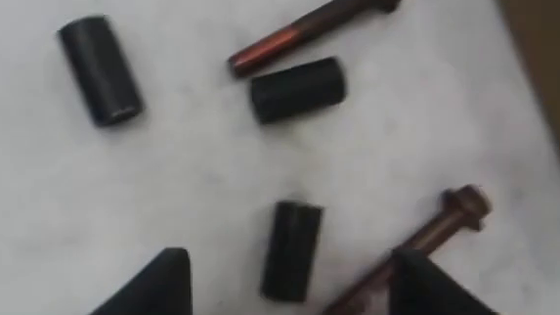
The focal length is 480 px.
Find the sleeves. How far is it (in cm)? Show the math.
Pixel: (293, 248)
Edges: (281, 301), (300, 202)
Size in pixels = sqrt((300 - 281)**2 + (301 - 202)**2) = 101 px
True size ~ 3.6 cm
Distance = focal length * true size / size in pixels = 480 * 3.6 / 101 = 17.1 cm
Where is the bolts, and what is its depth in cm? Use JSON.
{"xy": [315, 20], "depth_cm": 17.9}
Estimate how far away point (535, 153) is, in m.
0.21
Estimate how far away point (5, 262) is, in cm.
16.4
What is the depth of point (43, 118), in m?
0.17
